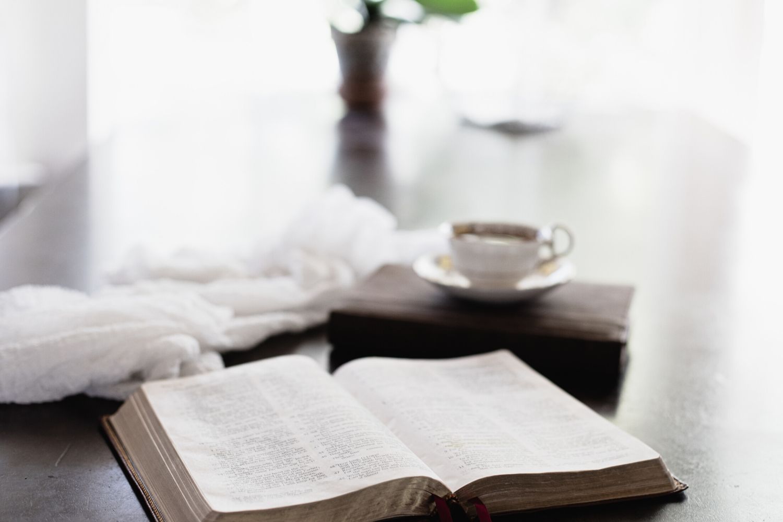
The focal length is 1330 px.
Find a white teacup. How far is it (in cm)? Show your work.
Pixel: (501, 249)
Edge pixels: (451, 250), (571, 247)
Span in pixels = sqrt((571 - 451)^2 + (250 - 247)^2) = 120 px
Physical span: about 9.4 cm
Depth = focal length * physical span / span in pixels = 1330 * 9.4 / 120 = 104.2 cm
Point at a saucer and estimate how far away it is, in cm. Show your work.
Pixel: (493, 287)
Edge pixels: (413, 270), (573, 277)
Span in pixels = sqrt((573 - 413)^2 + (277 - 270)^2) = 160 px
Physical span: about 12.4 cm
Depth = focal length * physical span / span in pixels = 1330 * 12.4 / 160 = 103.1 cm
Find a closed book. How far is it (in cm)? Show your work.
Pixel: (469, 329)
Edge pixels: (330, 317), (626, 335)
Span in pixels = sqrt((626 - 330)^2 + (335 - 317)^2) = 297 px
Physical span: about 22.4 cm
Depth = focal length * physical span / span in pixels = 1330 * 22.4 / 297 = 100.3 cm
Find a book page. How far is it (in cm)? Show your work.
Pixel: (487, 416)
Edge pixels: (336, 379), (656, 456)
Span in pixels = sqrt((656 - 336)^2 + (456 - 379)^2) = 329 px
Physical span: about 21.4 cm
Depth = focal length * physical span / span in pixels = 1330 * 21.4 / 329 = 86.5 cm
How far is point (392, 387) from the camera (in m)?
0.900
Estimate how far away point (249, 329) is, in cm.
101.9
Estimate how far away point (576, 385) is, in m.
0.962
